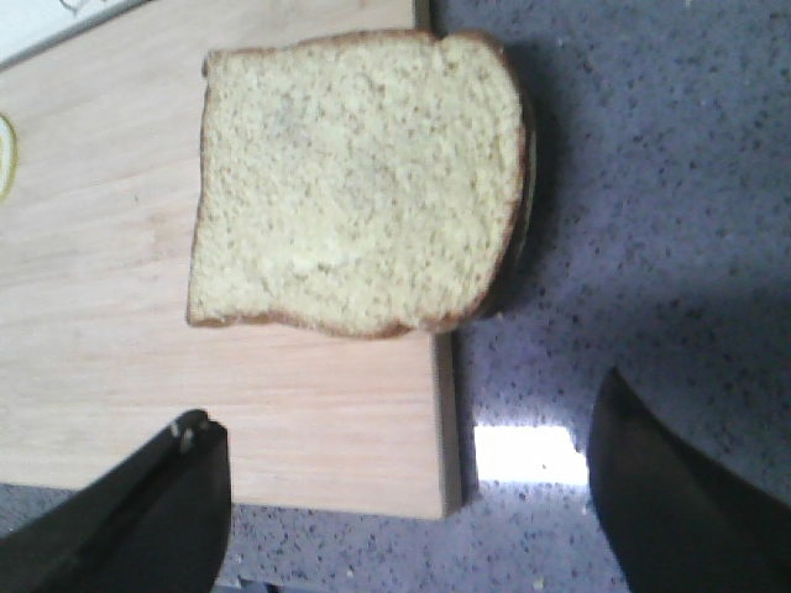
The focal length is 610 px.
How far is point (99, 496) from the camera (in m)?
0.083
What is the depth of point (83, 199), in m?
0.327
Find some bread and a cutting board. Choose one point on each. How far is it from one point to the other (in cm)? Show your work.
Bread: pixel (363, 153), depth ≈ 22.4 cm
Cutting board: pixel (341, 425), depth ≈ 24.0 cm
Difference in the image plane ≈ 10.4 cm
Depth difference = 24.0 − 22.4 = 1.6 cm
Total distance = √(difference in the image plane² + depth difference²) = √(10.4² + 1.6²) = 10.5 cm
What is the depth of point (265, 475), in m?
0.256
